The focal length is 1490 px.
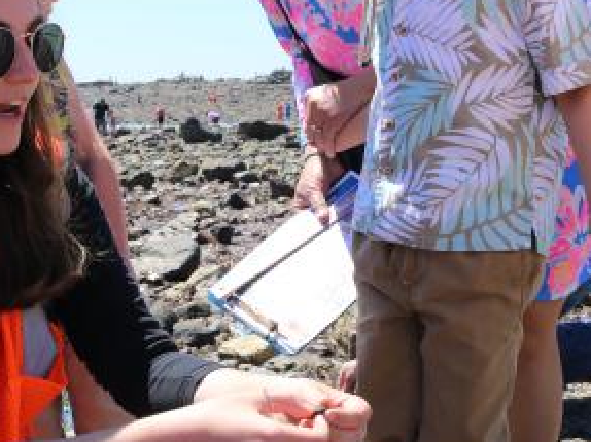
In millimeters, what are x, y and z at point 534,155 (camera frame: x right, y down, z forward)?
(561, -157, 3569)

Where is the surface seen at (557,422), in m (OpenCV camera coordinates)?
(0.65, 0.51, 3.85)

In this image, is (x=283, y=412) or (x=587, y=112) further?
(x=587, y=112)

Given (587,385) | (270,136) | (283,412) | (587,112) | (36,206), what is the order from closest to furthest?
(283,412) < (36,206) < (587,112) < (587,385) < (270,136)

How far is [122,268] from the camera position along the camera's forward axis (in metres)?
3.14

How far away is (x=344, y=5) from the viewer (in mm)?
4056

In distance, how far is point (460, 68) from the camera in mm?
3534

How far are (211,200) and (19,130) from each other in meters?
9.74

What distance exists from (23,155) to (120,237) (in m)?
1.32

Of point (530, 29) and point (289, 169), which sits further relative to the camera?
point (289, 169)

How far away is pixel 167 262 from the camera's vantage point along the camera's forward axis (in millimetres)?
8784

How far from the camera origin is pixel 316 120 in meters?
4.07

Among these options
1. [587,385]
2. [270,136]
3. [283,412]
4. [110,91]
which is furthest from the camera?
[110,91]

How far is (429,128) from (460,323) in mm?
465

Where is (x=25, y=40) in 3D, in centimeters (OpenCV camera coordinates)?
(-52, -35, 284)

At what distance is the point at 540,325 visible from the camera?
12.6 feet

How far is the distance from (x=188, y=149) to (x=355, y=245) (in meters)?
15.8

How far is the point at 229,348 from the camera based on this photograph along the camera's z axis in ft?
21.1

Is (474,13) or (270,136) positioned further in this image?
(270,136)

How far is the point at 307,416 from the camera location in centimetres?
241

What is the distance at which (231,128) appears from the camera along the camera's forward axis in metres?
23.8

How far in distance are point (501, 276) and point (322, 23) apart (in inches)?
40.6

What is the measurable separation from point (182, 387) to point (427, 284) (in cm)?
85
